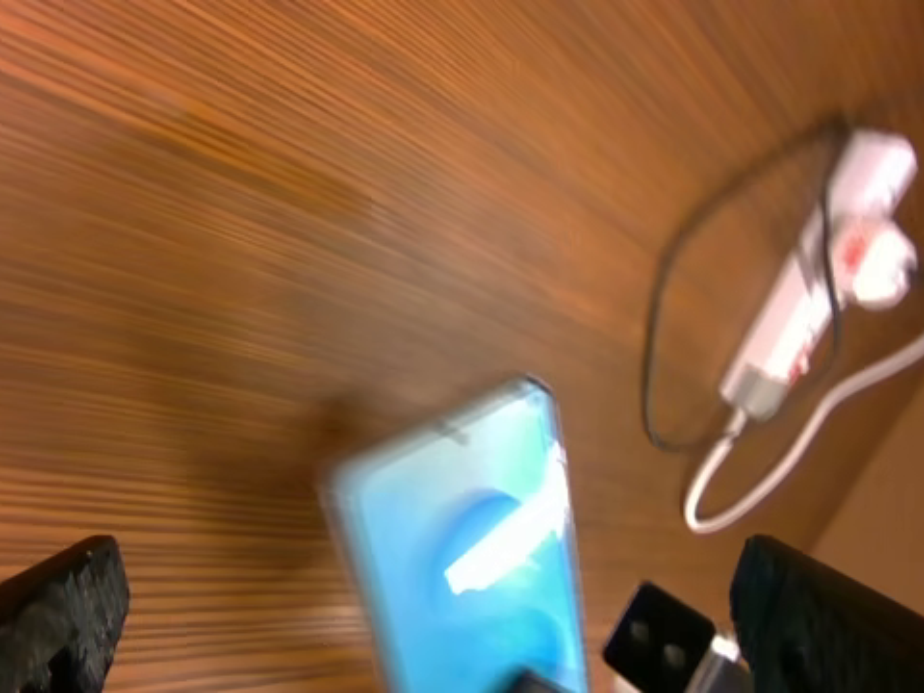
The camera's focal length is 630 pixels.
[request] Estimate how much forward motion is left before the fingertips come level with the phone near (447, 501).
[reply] 6.1 cm
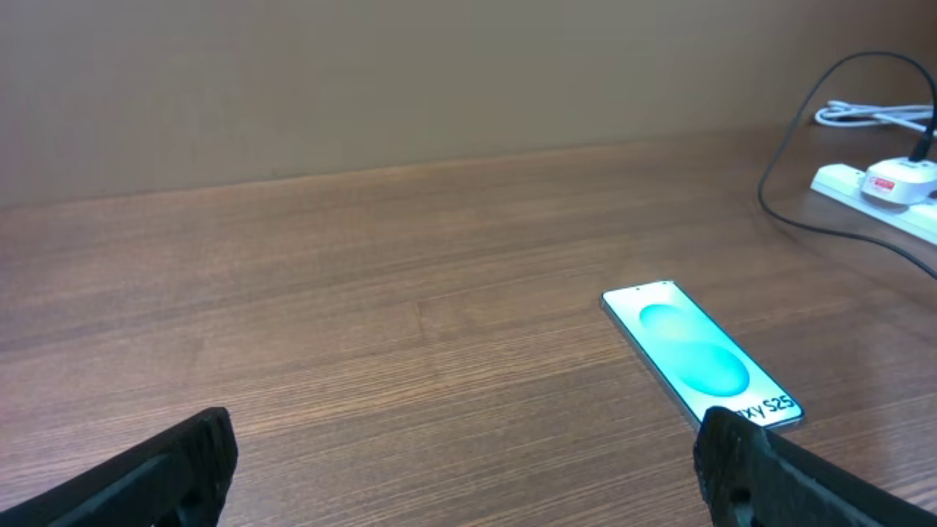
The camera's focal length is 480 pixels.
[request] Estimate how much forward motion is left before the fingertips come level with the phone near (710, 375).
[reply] 18.1 cm
